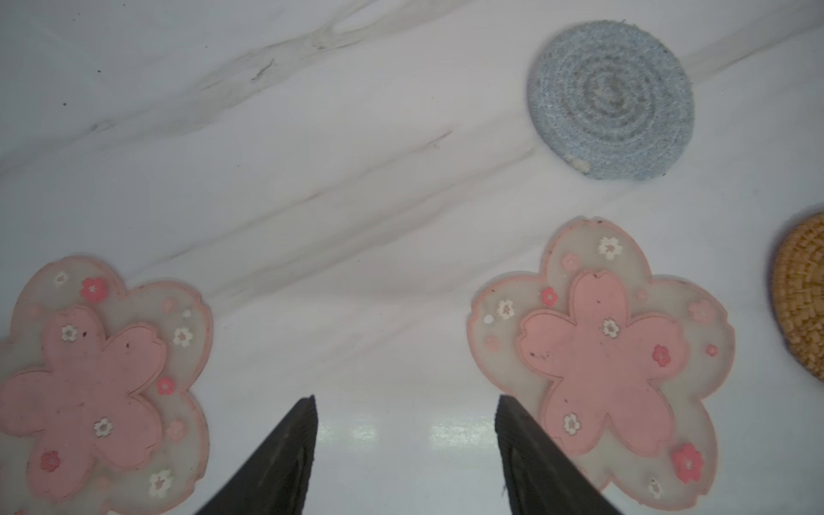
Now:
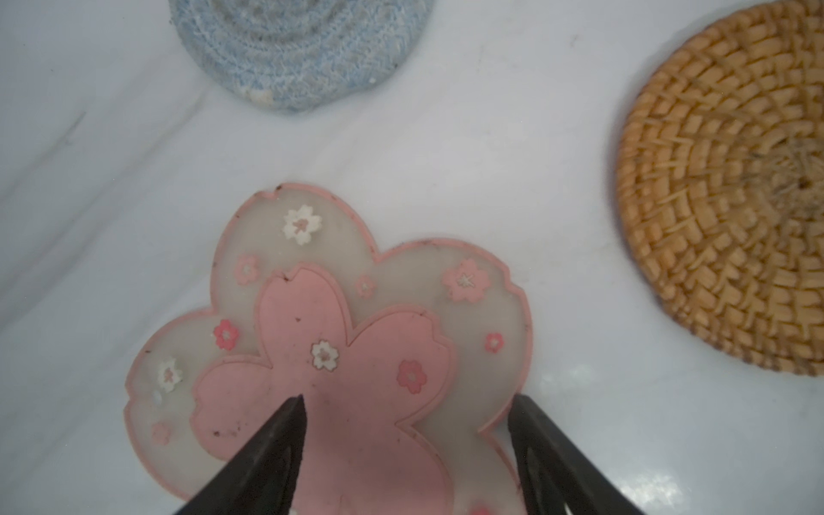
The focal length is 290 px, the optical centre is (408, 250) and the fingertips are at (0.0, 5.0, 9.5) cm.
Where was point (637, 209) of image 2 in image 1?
[785, 291]
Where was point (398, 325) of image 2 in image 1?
[659, 324]
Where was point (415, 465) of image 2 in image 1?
[655, 408]
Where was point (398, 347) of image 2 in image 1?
[656, 336]
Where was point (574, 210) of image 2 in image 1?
[748, 283]
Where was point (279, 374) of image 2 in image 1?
[579, 330]
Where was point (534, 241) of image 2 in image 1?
[728, 295]
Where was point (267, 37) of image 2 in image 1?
[593, 133]
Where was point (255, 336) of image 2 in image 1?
[568, 303]
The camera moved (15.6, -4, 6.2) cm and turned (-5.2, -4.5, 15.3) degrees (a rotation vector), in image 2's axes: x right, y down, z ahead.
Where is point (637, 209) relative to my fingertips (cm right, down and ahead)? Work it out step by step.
Same point in image 1: (785, 291)
Lens distortion: small
With the camera's turn undone = (785, 291) rotated by (5.2, 4.5, -15.3) degrees = (850, 151)
Disparity in x = 850 − 637 = 213 px
Pixels from centre = 850 − 408 = 442 px
Depth = (focal length × move right − pixels from centre × move ahead) ÷ disparity = (290 × 15.6 − 442 × 6.2) ÷ 213 = (4524 − 2740.4) ÷ 213 = 1783.6 ÷ 213 = 8.4 cm
Right of the camera = (x − centre x) × depth ÷ focal length = (637 − 408) × 8.4 ÷ 290 = 6.6 cm
Down from the camera = (y − centre y) × depth ÷ focal length = (209 − 250) × 8.4 ÷ 290 = -1.2 cm
Offset = (right, down, depth) − fingertips = (6.6, -1.2, 8.4) − (0.0, 5.0, 9.5) = (6.6, -6.2, -1.1) cm
Between the fingers? no
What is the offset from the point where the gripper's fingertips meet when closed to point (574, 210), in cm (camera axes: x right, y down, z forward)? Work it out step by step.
Same point in image 1: (748, 283)
Lens distortion: small
With the camera's turn undone = (748, 283) rotated by (5.2, 4.5, -15.3) degrees = (803, 155)
Disparity in x = 803 − 574 = 229 px
Pixels from centre = 803 − 408 = 395 px
Depth = (focal length × move right − pixels from centre × move ahead) ÷ disparity = (290 × 15.6 − 395 × 6.2) ÷ 229 = (4524 − 2449) ÷ 229 = 2075 ÷ 229 = 9.1 cm
Right of the camera = (x − centre x) × depth ÷ focal length = (574 − 408) × 9.1 ÷ 290 = 5.2 cm
Down from the camera = (y − centre y) × depth ÷ focal length = (210 − 250) × 9.1 ÷ 290 = -1.3 cm
Offset = (right, down, depth) − fingertips = (5.2, -1.3, 9.1) − (0.0, 5.0, 9.5) = (5.2, -6.3, -0.4) cm
Between the fingers? no
